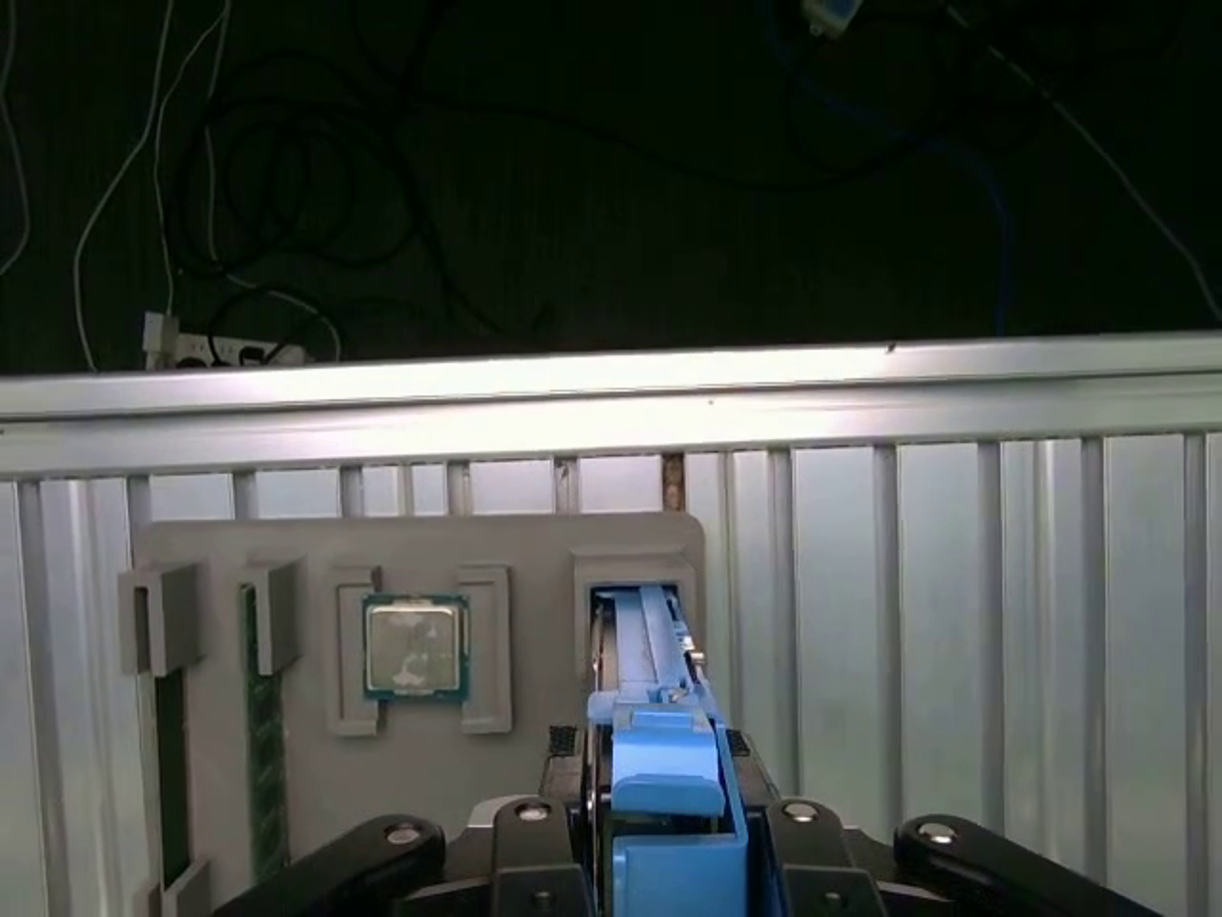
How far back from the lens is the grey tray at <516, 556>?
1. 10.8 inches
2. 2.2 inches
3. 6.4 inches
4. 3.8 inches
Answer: 1
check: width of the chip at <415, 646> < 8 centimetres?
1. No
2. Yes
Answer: 2
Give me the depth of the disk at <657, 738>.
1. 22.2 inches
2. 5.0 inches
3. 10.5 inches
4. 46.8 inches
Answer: 2
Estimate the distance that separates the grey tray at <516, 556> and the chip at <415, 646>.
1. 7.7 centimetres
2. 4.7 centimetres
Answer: 2
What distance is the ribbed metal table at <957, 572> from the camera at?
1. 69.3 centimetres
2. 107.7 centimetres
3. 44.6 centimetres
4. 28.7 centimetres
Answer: 4
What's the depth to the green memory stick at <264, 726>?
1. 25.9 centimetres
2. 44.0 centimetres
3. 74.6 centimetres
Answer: 1
